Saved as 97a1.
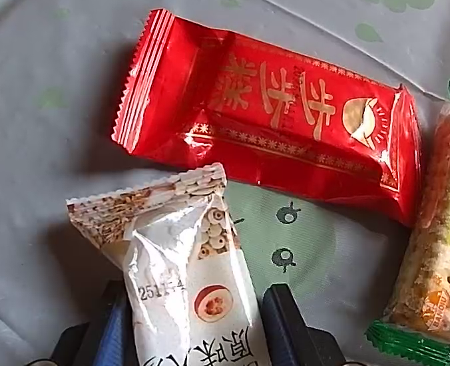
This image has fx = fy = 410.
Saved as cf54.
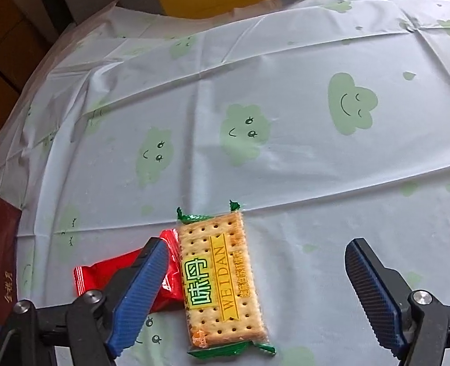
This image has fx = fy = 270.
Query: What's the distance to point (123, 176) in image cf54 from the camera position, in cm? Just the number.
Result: 26.5
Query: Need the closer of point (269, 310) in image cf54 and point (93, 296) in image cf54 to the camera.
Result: point (93, 296) in image cf54
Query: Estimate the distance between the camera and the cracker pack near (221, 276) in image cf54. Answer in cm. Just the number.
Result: 16.8
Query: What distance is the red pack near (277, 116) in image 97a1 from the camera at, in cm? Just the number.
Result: 13.2
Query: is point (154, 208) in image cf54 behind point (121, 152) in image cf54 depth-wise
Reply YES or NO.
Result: NO
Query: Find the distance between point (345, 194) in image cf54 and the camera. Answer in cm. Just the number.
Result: 17.9
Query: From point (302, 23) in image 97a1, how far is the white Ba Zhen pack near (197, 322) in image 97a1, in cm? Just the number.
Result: 13.1
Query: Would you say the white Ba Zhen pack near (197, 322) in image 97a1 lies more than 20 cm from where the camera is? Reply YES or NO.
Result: NO
